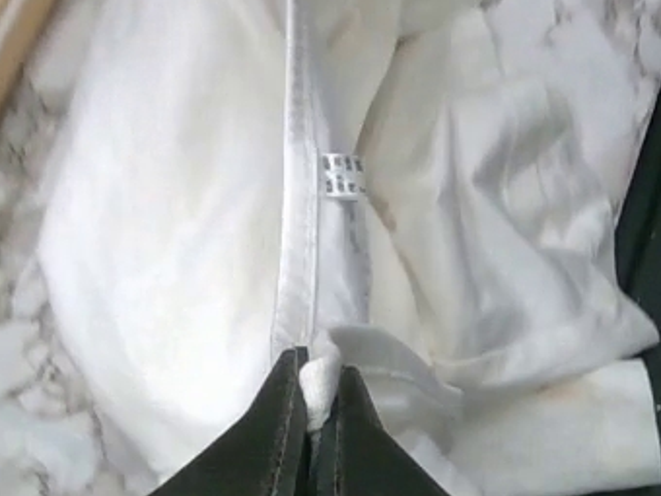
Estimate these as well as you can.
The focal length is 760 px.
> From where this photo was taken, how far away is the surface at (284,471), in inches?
4 in or so.
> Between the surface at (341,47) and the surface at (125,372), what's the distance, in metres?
It's about 0.15 m.
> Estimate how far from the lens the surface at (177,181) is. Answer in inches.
12 in from the camera.
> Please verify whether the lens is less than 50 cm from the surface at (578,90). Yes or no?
Yes
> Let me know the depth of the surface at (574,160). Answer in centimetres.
The surface at (574,160) sits about 35 cm away.
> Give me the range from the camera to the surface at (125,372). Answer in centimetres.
That's 28 cm.
